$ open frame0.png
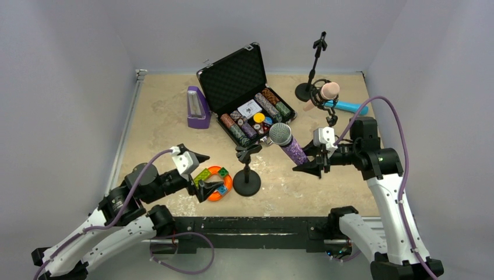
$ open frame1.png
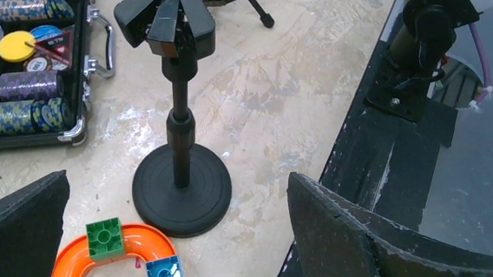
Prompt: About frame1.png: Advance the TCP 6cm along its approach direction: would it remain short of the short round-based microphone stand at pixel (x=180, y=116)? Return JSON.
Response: {"answer": true}

